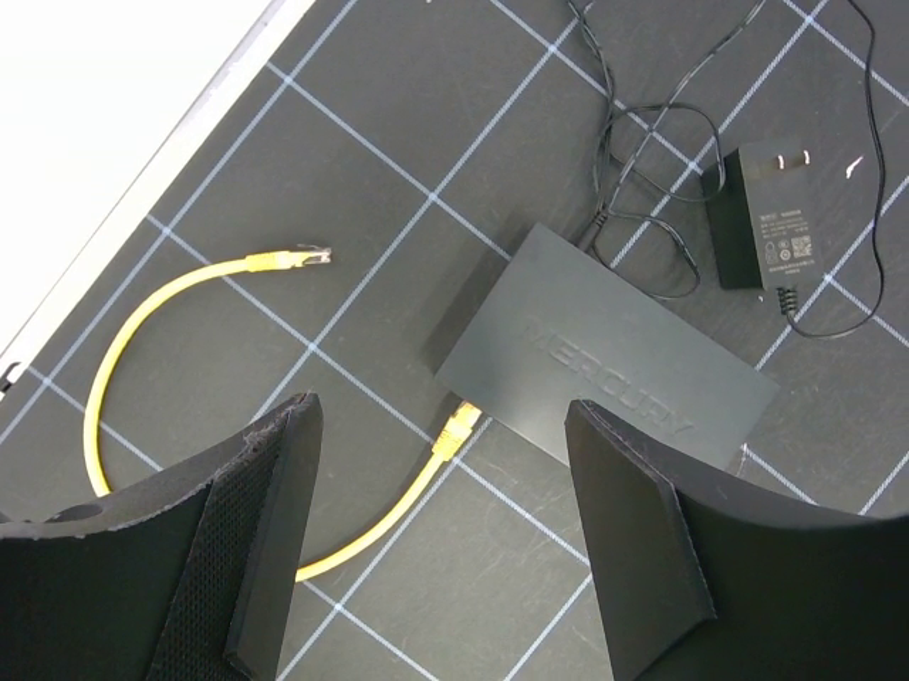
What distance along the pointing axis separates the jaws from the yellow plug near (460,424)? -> 3.0 in
